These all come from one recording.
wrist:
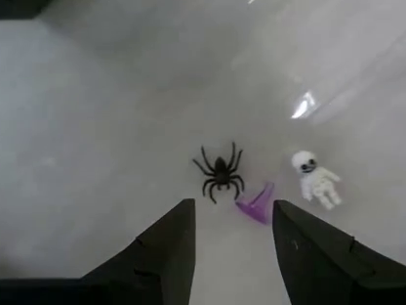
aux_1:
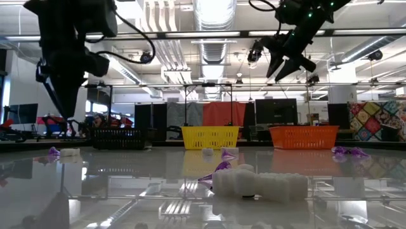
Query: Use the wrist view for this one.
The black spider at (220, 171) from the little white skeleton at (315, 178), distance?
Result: 5.2 cm
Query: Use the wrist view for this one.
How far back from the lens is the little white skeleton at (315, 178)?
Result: 16.8 cm
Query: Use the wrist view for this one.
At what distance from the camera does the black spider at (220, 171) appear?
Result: 17.7 cm
